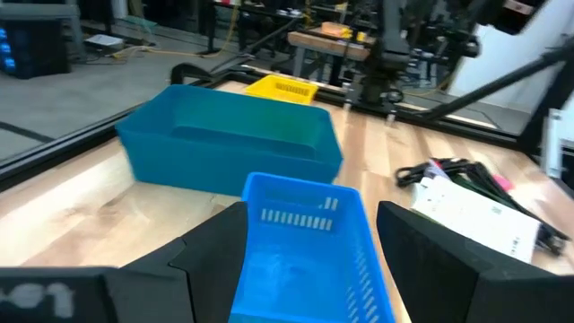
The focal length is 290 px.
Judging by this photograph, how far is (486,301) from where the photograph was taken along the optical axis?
0.057 metres

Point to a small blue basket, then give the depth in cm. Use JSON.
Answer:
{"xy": [300, 247], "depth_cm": 29.2}

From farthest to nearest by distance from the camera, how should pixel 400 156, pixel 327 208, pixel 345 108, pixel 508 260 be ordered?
pixel 345 108 > pixel 400 156 > pixel 327 208 > pixel 508 260

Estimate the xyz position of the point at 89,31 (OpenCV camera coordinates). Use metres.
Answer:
(-2.954, -1.963, 4.241)

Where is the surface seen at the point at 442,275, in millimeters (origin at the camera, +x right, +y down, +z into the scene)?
(37, 27, 69)

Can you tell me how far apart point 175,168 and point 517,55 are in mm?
4319

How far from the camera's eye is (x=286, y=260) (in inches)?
10.88

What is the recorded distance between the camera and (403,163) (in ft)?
1.669

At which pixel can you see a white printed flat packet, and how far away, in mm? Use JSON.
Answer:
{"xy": [475, 213], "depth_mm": 338}

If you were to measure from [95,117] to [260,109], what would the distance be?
2415mm

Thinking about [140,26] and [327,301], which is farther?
[140,26]

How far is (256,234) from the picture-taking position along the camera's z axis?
0.300 meters

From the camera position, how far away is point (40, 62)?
283.4 centimetres

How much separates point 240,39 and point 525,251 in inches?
208.34

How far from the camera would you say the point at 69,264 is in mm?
237

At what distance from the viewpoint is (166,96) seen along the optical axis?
1.420ft

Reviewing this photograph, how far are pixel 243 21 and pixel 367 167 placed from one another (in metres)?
5.056

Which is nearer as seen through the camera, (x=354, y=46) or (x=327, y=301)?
(x=327, y=301)

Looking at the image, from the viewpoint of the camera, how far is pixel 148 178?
34.1cm
